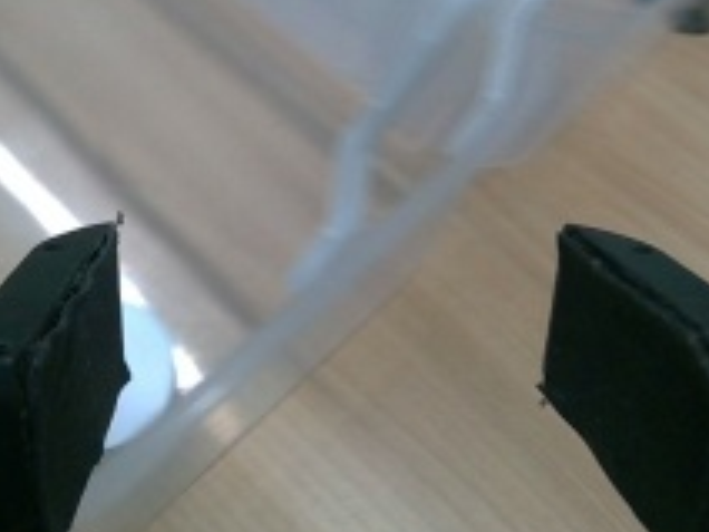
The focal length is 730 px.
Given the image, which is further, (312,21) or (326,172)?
(312,21)

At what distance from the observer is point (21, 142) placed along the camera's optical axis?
0.870ft

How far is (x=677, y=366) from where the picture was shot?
0.08 metres

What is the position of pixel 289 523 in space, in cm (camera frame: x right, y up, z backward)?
(-2.0, -7.7, -22.2)

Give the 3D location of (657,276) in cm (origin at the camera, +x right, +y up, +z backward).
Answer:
(3.5, -0.1, -8.9)

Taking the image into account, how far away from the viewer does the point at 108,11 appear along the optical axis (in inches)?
11.87

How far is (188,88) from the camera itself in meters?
0.29

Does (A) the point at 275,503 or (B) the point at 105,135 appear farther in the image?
(B) the point at 105,135

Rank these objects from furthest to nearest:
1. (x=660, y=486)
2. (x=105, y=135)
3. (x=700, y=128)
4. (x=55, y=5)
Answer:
(x=700, y=128)
(x=55, y=5)
(x=105, y=135)
(x=660, y=486)

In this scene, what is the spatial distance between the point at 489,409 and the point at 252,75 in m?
0.16

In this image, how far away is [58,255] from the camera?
0.292 feet

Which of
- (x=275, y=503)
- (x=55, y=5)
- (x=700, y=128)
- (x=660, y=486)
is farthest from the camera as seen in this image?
(x=700, y=128)

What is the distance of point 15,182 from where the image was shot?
257mm

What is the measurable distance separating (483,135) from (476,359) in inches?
3.84

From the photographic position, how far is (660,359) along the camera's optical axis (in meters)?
0.08

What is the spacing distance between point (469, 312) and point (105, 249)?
0.616ft

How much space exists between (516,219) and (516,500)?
10.4cm

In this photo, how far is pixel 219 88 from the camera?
0.959ft

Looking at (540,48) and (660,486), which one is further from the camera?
(540,48)

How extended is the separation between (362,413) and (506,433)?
0.155ft

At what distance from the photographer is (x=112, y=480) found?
0.22 m

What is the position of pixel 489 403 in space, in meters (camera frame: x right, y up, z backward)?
(0.044, -0.045, -0.250)

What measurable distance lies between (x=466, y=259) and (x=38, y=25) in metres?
0.20
